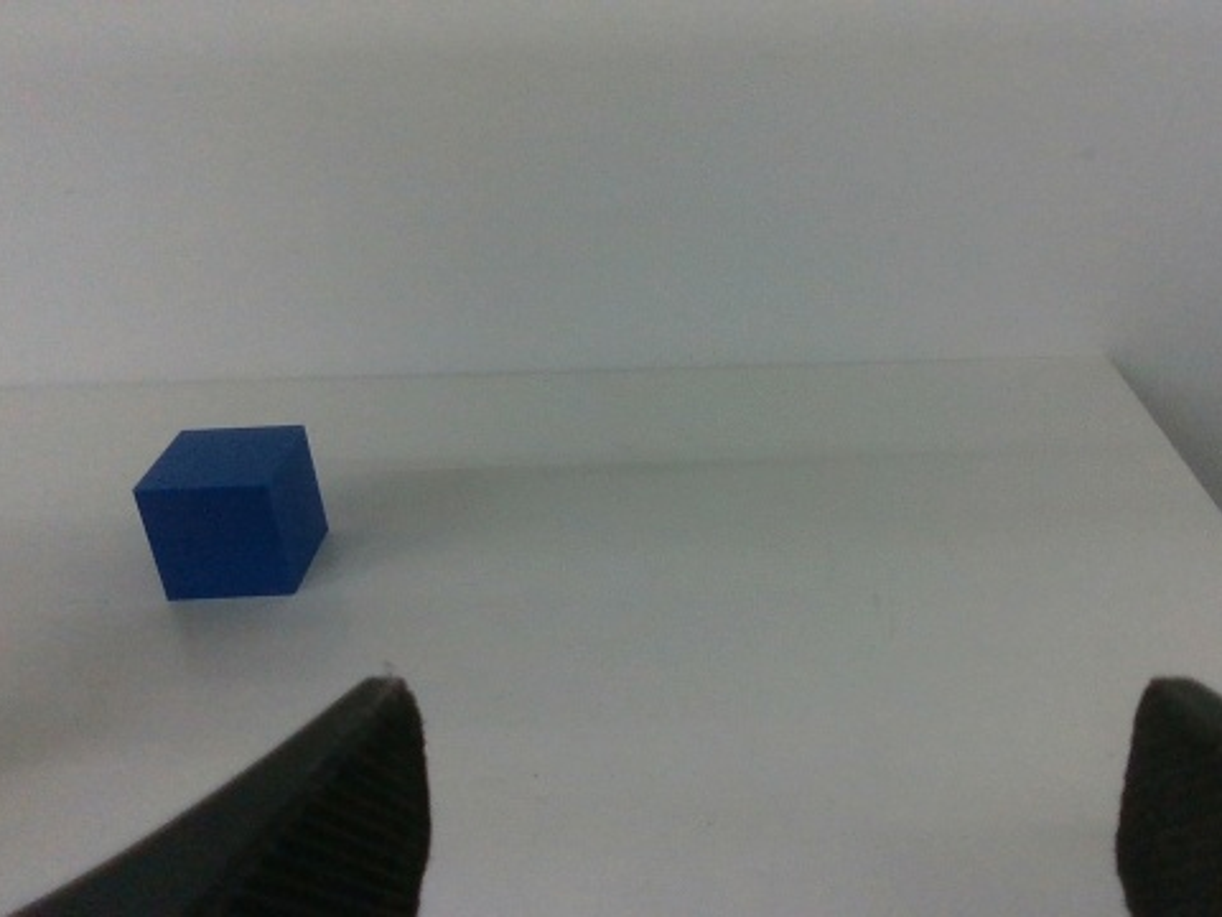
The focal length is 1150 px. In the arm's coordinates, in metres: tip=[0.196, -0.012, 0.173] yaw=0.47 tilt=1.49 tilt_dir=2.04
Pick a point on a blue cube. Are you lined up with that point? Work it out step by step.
Blue cube: pixel (232, 510)
Going straight down, the gripper lands: below the image
Offset right in the image: about -0.192 m
Offset up in the image: about 0.293 m
Image right, in the arm's axes = (cos(yaw), sin(yaw)) = (cos(0.47), sin(0.47)) = (0.892, 0.453)
Image up, in the arm's axes = (-sin(yaw), cos(yaw)) = (-0.453, 0.892)
Move = offset right * image right + offset up * image up = -0.192 * (0.892, 0.453) + 0.293 * (-0.453, 0.892) = (-0.304, 0.174) m
Target = tip + move = (0.196, -0.012) + (-0.304, 0.174) = (-0.108, 0.162) m
Distance to move = sqrt((-0.304)^2 + 0.174^2) = 0.350 m
Lined up (within 0.02 m)? 0.350 >= 0.02, so no
